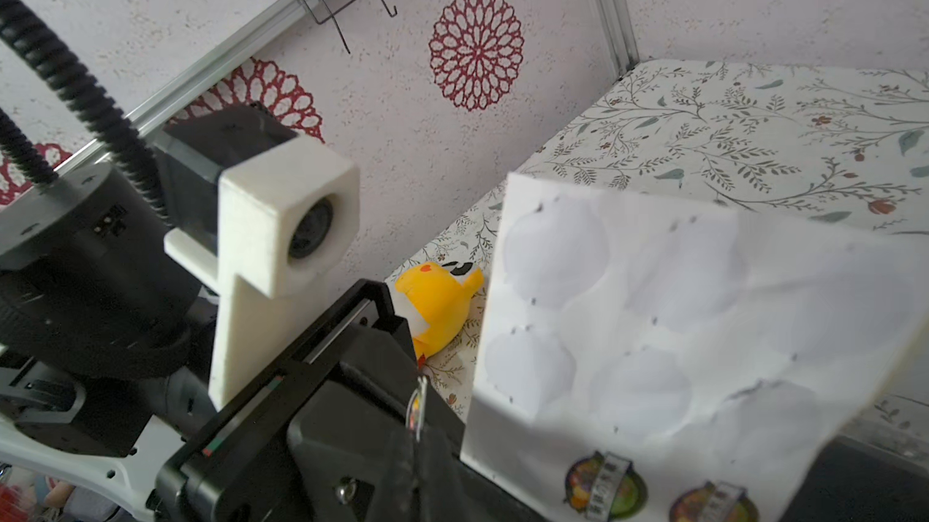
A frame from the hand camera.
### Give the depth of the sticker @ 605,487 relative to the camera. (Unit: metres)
0.11 m.

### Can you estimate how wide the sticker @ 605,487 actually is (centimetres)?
2 cm.

